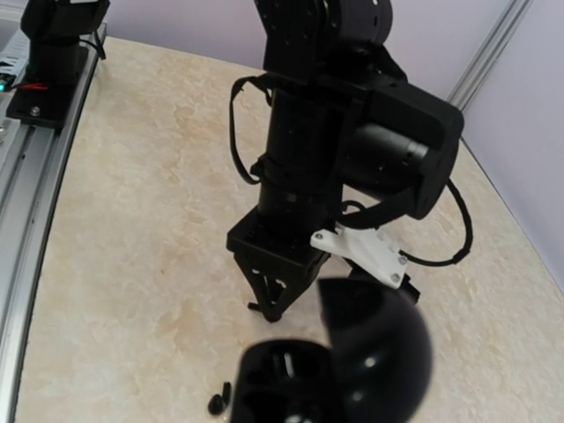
Q1. Which has the lower depth value, the spot at pixel [438, 400] or the spot at pixel [248, 264]?
A1. The spot at pixel [248, 264].

Q2. Check which of the spot at pixel [21, 90] and the spot at pixel [122, 13] is farther from the camera.
A2. The spot at pixel [122, 13].

Q3. How far does the spot at pixel [192, 70] lie from the point of view of this shot?
A3. 69.4 cm.

Q4. Is it more than 120 cm from the camera to the spot at pixel [326, 264]? (Y/N)
A4. N.

Q5. How far are the spot at pixel [3, 393] and the spot at pixel [21, 90] from each other?
A5. 37.3 cm.

Q6. What distance separates the spot at pixel [3, 393] from the camera?
A6. 27.8 cm.

